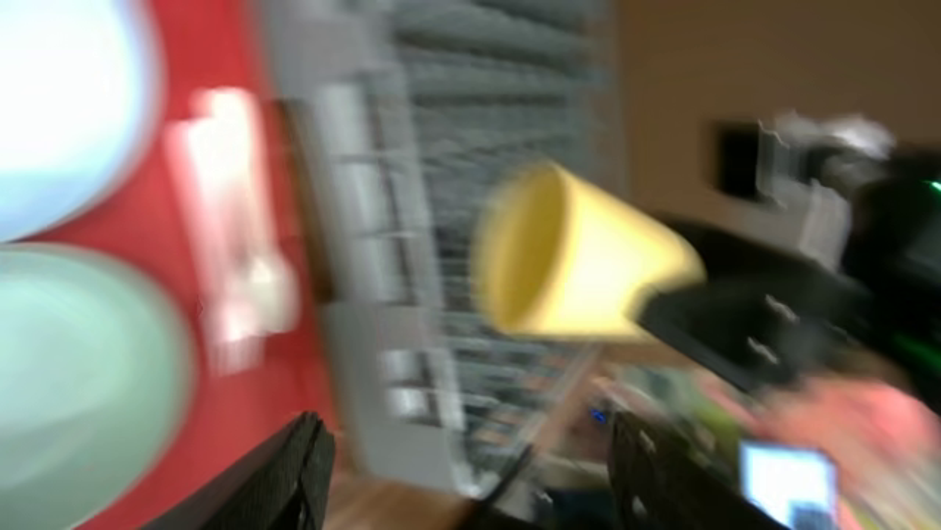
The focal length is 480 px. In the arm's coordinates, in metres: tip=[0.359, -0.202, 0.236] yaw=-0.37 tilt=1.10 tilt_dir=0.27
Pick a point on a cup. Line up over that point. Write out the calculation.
Cup: pixel (574, 273)
Where the gripper would land: (44, 362)
Gap right in the image ≈ 0.089 m
Gap up in the image ≈ 0.040 m
Image right, in the arm's axes = (cos(yaw), sin(yaw)) = (cos(-0.37), sin(-0.37)) = (0.932, -0.362)
Image up, in the arm's axes = (-sin(yaw), cos(yaw)) = (0.362, 0.932)
Move = gap right * image right + gap up * image up = 0.089 * (0.932, -0.362) + 0.040 * (0.362, 0.932) = (0.097, 0.005) m
New position = tip + move = (0.359, -0.202) + (0.097, 0.005) = (0.456, -0.197) m
Distance to move = sqrt(0.097^2 + 0.005^2) = 0.097 m
Lined up already (within 0.02 m)? 0.097 >= 0.02, so no
